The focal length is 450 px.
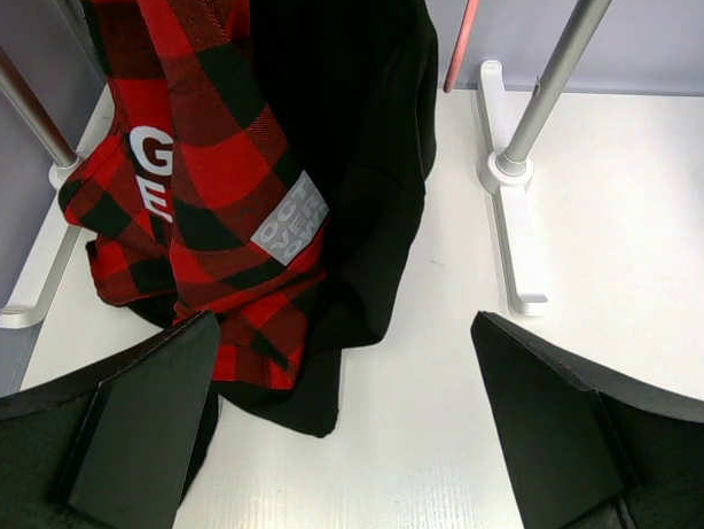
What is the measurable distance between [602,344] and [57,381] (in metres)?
0.481

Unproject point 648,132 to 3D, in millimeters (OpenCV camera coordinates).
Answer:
(396, -176, 591)

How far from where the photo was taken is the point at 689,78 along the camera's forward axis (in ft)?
2.079

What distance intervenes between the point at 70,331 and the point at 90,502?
435 millimetres

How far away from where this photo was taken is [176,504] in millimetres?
115

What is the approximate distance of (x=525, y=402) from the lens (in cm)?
10.9

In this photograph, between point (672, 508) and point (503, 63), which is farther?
point (503, 63)

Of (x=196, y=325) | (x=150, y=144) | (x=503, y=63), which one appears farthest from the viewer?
(x=503, y=63)

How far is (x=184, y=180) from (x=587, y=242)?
0.457 meters

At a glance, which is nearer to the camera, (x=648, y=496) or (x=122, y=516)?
(x=648, y=496)

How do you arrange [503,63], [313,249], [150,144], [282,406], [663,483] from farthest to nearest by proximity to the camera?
1. [503,63]
2. [282,406]
3. [313,249]
4. [150,144]
5. [663,483]

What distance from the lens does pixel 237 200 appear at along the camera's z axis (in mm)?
216

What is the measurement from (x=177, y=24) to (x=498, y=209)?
436 millimetres

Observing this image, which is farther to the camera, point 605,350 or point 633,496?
point 605,350

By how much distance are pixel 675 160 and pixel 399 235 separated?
0.533 meters

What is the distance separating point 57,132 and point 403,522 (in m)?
0.498

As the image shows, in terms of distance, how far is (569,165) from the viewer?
561 millimetres

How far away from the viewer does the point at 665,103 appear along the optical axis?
619mm

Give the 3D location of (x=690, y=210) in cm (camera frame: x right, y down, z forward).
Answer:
(40.8, -6.5, 53.2)

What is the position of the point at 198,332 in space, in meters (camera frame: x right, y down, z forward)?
(-0.045, 0.020, 0.131)

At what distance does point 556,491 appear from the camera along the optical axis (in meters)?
0.093

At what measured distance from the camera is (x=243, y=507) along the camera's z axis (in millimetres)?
374

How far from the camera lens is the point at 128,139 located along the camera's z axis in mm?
262
